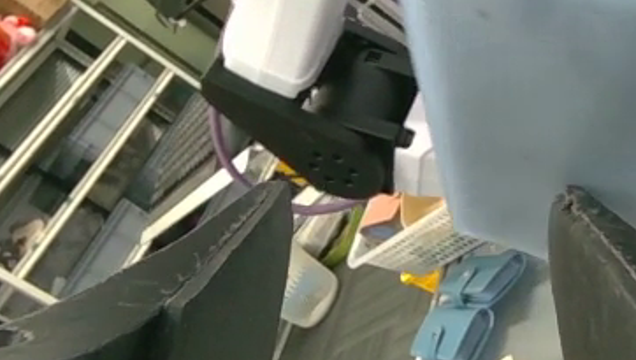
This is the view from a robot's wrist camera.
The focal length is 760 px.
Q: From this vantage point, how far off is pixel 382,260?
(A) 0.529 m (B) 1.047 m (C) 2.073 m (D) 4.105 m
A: (B) 1.047 m
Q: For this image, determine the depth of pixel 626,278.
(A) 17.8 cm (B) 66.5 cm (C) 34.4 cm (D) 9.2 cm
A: (D) 9.2 cm
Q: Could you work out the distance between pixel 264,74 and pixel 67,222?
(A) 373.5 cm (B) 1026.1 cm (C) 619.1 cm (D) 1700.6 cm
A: (A) 373.5 cm
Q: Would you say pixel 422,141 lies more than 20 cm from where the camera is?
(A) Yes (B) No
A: (A) Yes
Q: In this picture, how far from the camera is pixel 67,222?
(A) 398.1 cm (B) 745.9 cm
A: (A) 398.1 cm
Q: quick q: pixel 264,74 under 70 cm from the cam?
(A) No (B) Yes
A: (B) Yes
